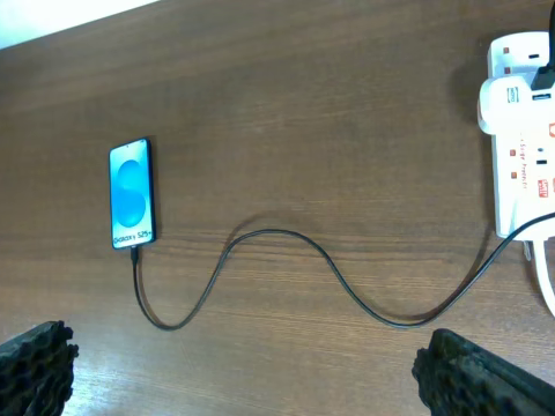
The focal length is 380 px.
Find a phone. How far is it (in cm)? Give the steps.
Pixel: (131, 169)
Endpoints: (129, 144), (134, 245)
Size in pixels = √((134 - 129)² + (245 - 144)²) = 101 px
Real size ≈ 15.6 cm
Distance = focal length · real size / size in pixels = 380 · 15.6 / 101 = 58.7 cm
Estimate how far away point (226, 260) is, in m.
0.48
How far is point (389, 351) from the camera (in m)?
0.39
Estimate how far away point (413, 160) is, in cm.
42.1
